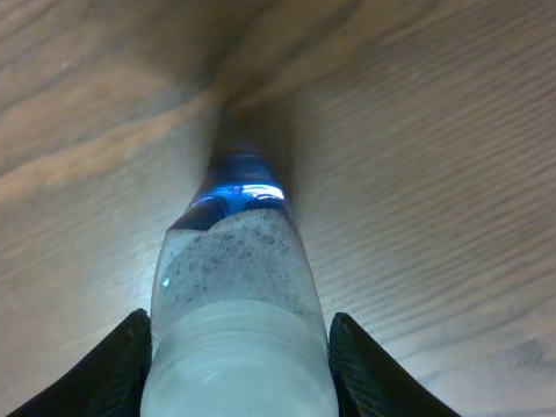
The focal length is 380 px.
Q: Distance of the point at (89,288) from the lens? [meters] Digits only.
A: 0.197
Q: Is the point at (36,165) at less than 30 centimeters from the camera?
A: Yes
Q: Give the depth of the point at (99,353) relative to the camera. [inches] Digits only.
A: 2.7
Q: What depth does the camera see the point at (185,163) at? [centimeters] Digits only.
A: 18.4
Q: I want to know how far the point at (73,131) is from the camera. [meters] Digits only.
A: 0.176
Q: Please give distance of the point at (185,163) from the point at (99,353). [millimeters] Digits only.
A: 127
